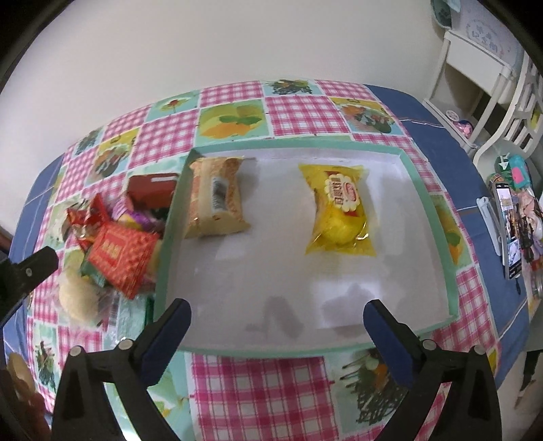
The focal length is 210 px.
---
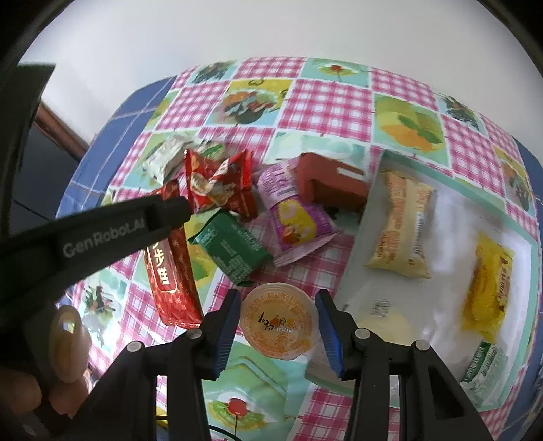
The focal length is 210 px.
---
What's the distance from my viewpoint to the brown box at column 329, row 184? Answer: Depth: 16 centimetres.
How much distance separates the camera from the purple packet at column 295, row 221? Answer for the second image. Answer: I'd estimate 17 centimetres.
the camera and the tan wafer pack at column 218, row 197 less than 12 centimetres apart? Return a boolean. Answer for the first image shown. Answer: false
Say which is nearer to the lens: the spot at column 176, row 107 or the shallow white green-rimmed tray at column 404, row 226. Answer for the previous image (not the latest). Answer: The shallow white green-rimmed tray at column 404, row 226 is closest.
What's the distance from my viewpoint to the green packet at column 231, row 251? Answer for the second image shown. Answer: I'd estimate 18 centimetres.
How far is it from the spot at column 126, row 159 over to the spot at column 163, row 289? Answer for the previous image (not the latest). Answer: They're about 27 centimetres apart.
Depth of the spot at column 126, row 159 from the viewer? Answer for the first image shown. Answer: The spot at column 126, row 159 sits about 28 centimetres away.
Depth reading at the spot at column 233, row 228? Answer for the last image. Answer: 19 centimetres or so.
